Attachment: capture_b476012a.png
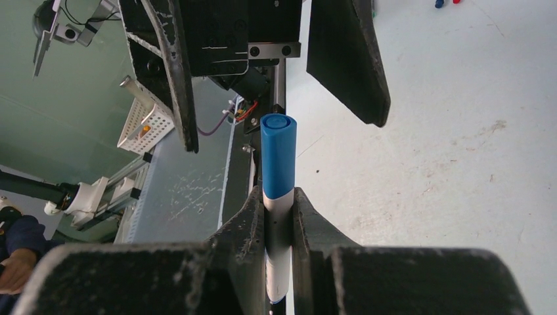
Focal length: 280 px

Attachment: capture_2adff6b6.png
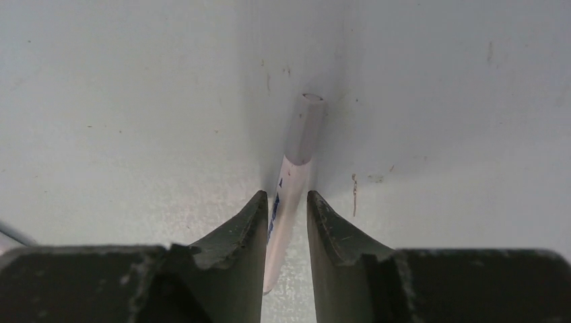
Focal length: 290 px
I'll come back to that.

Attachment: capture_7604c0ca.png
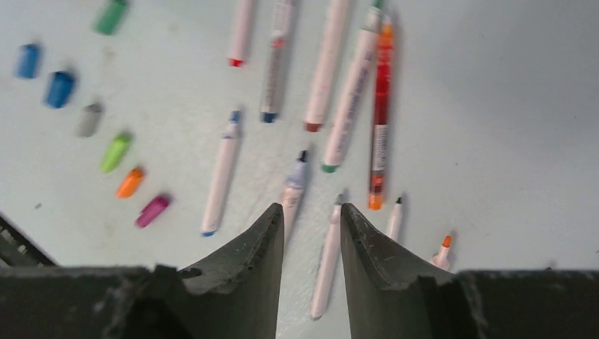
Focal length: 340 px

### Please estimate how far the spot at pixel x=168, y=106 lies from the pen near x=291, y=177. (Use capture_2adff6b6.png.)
Estimated: 6.7 centimetres.

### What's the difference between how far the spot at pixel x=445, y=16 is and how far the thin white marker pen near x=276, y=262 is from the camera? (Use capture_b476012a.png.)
It's 25.1 centimetres farther away.

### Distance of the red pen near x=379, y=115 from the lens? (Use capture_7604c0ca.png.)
Close to 20.5 centimetres.

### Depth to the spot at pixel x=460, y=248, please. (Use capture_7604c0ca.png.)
About 21.7 centimetres.

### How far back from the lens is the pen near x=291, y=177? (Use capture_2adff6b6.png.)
Looks like 14.1 centimetres.

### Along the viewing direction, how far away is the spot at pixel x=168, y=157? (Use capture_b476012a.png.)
77.6 centimetres, roughly.

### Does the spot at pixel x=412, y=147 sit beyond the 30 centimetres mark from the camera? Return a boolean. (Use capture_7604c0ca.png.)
false

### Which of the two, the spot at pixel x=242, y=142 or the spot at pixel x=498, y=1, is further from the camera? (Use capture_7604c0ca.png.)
Farther: the spot at pixel x=242, y=142

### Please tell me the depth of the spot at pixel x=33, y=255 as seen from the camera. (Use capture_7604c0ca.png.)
The spot at pixel x=33, y=255 sits about 40.9 centimetres away.

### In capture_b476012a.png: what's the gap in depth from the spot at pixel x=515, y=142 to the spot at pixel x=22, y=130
The spot at pixel x=22, y=130 is 122.8 centimetres farther back.

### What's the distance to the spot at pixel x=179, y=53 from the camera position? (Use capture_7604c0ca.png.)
The spot at pixel x=179, y=53 sits about 25.1 centimetres away.

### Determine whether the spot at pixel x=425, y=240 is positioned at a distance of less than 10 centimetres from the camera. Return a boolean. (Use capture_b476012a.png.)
false

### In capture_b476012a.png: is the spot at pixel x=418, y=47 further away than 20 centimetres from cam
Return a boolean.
true

